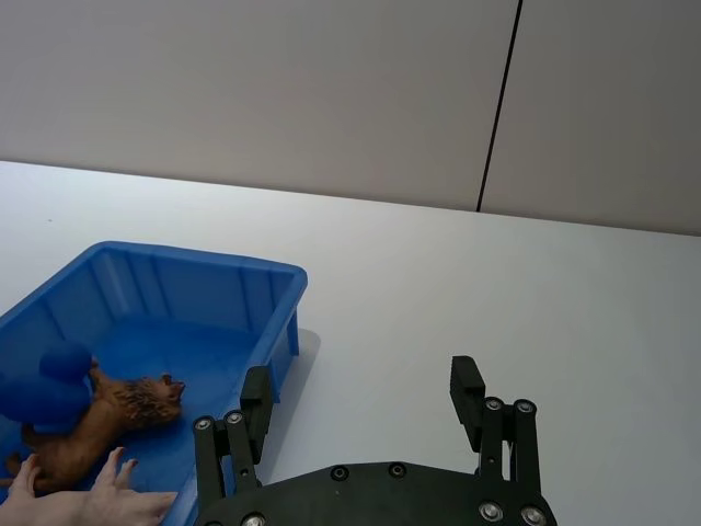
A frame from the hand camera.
Operator: how much farther is point (567, 220) compared to point (620, 369)
Report lengths in centimeters.
Robot: 18.7 centimetres.
Operator: Give me the depth of point (119, 146). Report lengths in centimeters.
Robot: Estimated at 59.7 centimetres.
Operator: Is point (593, 217) nearer the camera than point (336, 389), or is it the reverse?
Robot: The closer one is point (336, 389).
Operator: Distance of point (567, 220) relative to point (145, 91)? Report lengths in centimeters.
Robot: Roughly 55.4 centimetres in a straight line.
Operator: Camera distance of point (145, 91)? Report lengths in centimeters.
Robot: Estimated at 54.4 centimetres.
Operator: How far away from the viewer does point (347, 90) sit? Report lengths in centimeters.
Robot: That's 49.6 centimetres.
